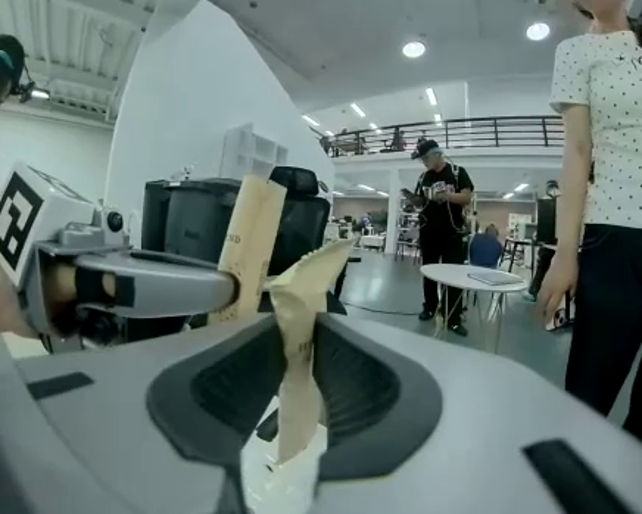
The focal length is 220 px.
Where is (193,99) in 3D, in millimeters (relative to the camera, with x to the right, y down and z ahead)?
(-1416, -1676, 1793)

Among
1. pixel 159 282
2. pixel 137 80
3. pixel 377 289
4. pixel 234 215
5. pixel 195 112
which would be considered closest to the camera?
pixel 159 282

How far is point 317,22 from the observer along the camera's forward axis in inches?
131.34

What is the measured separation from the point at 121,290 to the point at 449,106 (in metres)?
7.822

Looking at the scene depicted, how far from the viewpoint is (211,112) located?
2043mm

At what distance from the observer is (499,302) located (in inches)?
89.74

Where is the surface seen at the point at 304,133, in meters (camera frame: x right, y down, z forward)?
(-0.308, -2.339, 3.746)

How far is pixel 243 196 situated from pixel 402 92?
7.374m

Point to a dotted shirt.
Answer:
(638,162)

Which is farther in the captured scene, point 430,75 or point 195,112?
point 430,75

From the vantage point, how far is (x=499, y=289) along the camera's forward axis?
2.384 feet

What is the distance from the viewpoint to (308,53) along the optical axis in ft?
14.480

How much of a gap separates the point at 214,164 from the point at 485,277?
8.925ft

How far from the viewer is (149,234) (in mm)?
1446

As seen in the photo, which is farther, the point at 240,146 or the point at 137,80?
the point at 240,146

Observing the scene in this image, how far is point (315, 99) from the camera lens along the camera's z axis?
20.098 ft

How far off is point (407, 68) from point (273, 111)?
441.6 centimetres

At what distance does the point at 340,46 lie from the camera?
4046 mm
